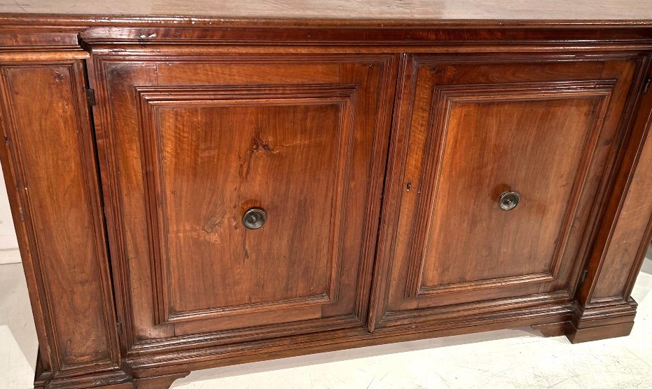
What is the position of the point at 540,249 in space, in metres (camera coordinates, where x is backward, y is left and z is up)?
(-1.79, -0.60, -0.15)

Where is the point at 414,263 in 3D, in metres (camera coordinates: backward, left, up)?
(-1.71, -0.24, -0.18)

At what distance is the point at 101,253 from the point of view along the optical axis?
4.78 feet

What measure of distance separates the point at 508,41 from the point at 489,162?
0.32 m

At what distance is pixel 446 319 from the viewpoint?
1.84m

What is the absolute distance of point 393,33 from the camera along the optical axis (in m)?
1.32

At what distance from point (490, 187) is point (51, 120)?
3.33 feet

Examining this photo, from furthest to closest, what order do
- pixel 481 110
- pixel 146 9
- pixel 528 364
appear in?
1. pixel 528 364
2. pixel 481 110
3. pixel 146 9

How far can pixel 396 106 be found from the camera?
142 centimetres

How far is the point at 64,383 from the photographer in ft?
5.26

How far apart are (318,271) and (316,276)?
0.05 ft

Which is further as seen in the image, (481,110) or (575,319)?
(575,319)

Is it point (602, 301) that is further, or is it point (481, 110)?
point (602, 301)

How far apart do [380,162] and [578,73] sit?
1.67 feet

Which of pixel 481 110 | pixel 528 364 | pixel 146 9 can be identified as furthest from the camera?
pixel 528 364

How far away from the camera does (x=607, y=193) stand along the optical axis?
1.73 meters

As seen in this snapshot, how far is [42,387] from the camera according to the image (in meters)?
1.61

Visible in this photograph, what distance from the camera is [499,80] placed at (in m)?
1.45

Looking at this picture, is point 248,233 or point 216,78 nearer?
point 216,78

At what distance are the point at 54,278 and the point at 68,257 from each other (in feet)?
0.21

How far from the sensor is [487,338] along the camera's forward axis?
1.95 metres

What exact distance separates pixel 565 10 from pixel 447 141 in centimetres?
39

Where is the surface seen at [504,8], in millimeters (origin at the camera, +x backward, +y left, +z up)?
(-1391, -391, 408)
